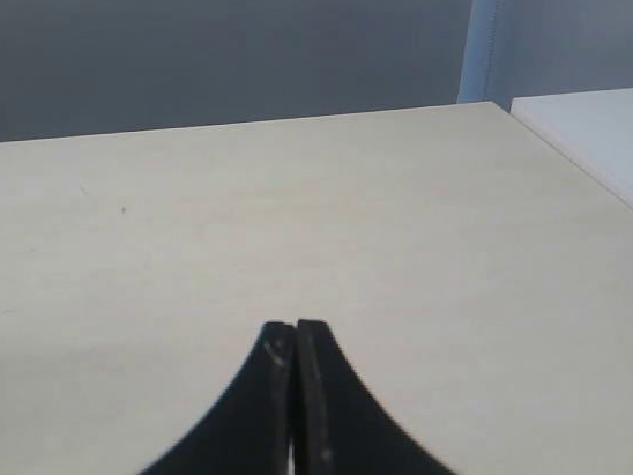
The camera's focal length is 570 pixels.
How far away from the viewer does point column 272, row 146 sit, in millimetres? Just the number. 580
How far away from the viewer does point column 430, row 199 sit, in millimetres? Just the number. 498
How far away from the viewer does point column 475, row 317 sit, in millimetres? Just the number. 378
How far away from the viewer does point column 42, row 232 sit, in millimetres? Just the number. 455
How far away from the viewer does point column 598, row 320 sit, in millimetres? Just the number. 377
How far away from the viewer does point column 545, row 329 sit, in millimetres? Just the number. 370
